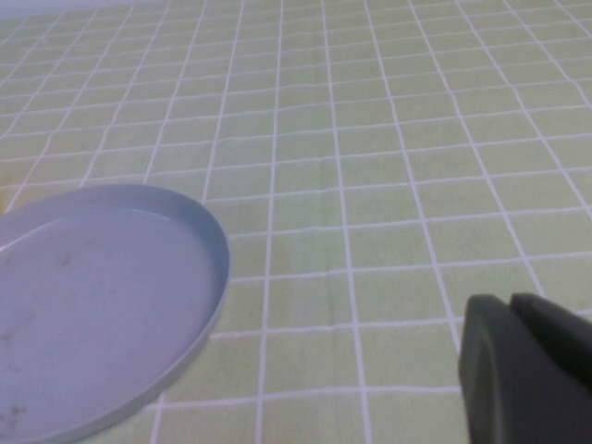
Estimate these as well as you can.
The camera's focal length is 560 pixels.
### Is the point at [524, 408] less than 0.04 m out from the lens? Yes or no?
No.

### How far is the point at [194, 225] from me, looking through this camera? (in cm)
The point at [194, 225] sits about 37.5 cm away.

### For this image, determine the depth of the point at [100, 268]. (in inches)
Roughly 14.1 in from the viewpoint.

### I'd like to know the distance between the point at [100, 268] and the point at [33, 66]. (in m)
About 0.387 m apart.

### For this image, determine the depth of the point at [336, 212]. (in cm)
About 38.4 cm.

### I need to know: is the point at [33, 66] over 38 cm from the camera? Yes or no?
Yes.

